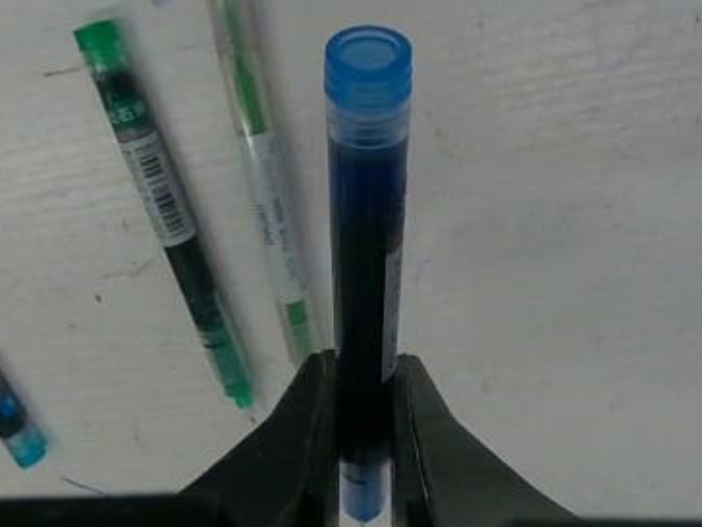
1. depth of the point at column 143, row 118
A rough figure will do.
19 cm
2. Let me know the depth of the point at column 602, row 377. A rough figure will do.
22 cm
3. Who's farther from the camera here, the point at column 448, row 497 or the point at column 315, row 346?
the point at column 315, row 346
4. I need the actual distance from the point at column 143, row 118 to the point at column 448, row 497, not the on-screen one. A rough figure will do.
14 cm
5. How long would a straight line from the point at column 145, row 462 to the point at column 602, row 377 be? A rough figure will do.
15 cm
